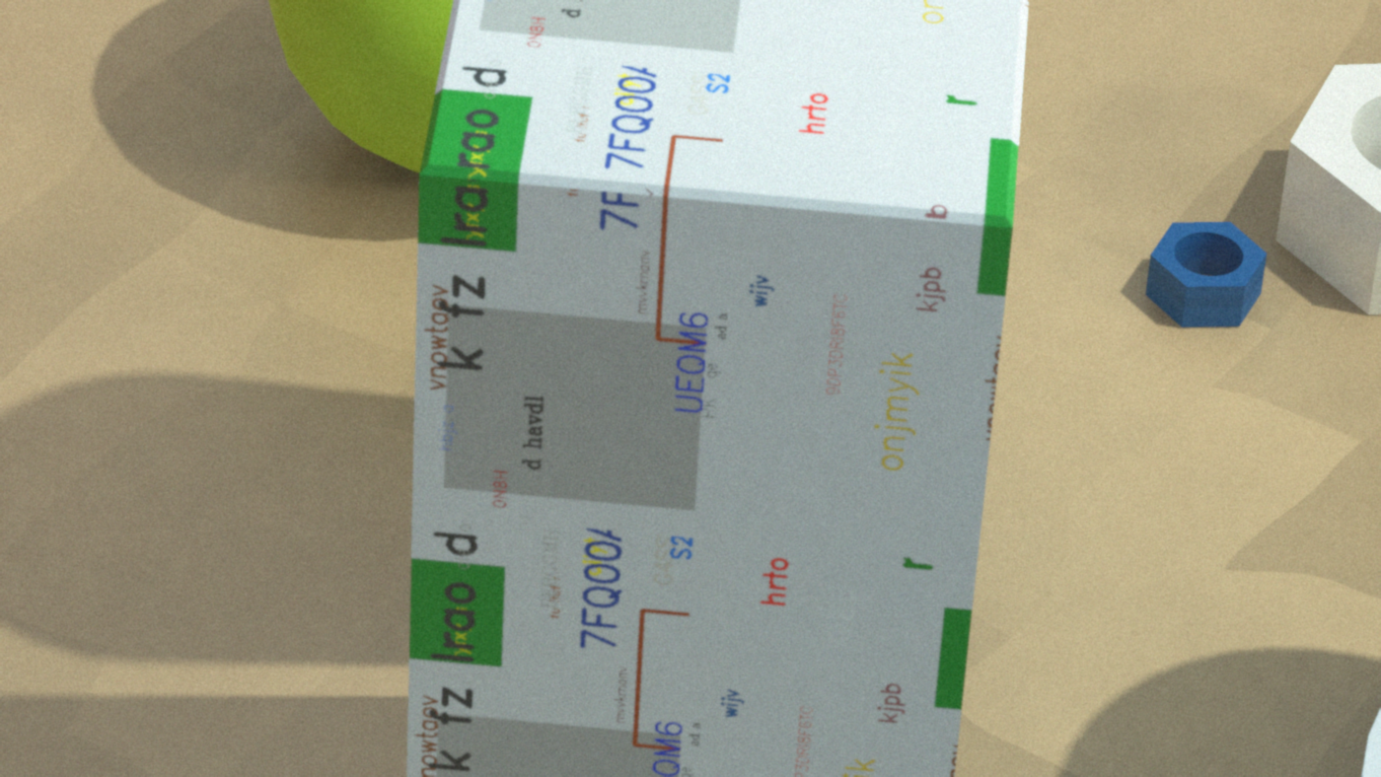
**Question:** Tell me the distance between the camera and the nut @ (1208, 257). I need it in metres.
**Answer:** 0.910

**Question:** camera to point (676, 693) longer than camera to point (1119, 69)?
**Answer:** no

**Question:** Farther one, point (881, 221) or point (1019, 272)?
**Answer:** point (1019, 272)

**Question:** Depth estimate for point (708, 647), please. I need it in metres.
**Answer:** 0.612

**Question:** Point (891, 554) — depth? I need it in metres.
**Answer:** 0.601

